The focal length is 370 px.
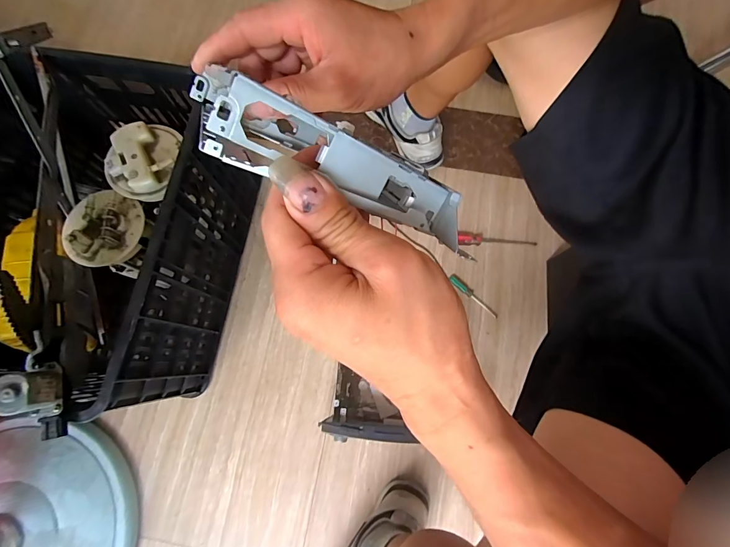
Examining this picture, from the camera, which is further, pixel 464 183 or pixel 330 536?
pixel 464 183

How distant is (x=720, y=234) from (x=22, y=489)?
1.01m

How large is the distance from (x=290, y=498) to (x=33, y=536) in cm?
40.0

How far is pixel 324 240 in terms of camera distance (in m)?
0.17

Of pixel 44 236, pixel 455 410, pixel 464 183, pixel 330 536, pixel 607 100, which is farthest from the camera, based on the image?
pixel 464 183

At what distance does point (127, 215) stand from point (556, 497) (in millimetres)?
602

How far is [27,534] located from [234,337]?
0.42 m

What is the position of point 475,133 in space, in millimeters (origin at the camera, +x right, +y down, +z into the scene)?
(242, -308, 809)

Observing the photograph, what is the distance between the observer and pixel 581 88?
0.39 meters

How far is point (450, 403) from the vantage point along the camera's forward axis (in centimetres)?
16.2

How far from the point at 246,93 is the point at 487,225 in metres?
0.70

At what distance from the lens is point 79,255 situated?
511 mm

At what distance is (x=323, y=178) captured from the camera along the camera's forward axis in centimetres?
16.5

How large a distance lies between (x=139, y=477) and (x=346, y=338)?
2.330ft

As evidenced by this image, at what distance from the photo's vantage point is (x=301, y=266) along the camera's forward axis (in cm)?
15.3

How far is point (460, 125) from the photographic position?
81.6 centimetres

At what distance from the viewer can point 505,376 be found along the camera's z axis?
26.87 inches

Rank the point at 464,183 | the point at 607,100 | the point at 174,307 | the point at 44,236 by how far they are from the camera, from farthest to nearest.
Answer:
the point at 464,183 → the point at 174,307 → the point at 44,236 → the point at 607,100

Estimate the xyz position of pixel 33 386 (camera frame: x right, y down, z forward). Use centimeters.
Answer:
(-31.5, 10.8, 35.0)

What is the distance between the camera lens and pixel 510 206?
77.6 cm

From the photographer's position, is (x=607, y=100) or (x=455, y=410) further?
(x=607, y=100)

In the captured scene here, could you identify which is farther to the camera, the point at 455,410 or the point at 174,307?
the point at 174,307

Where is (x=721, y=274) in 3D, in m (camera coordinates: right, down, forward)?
(0.330, 0.001, 0.341)
